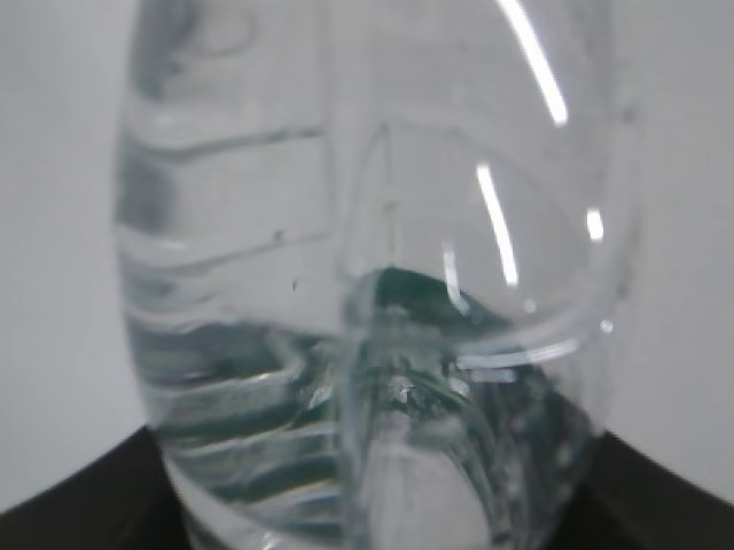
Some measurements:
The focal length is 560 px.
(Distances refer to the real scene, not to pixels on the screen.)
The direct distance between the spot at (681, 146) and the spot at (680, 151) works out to 0.002 m.
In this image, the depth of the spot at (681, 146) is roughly 0.215 m.
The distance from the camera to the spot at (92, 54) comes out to 0.215 m.
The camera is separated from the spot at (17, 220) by 0.215 m.
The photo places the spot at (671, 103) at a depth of 0.216 m.
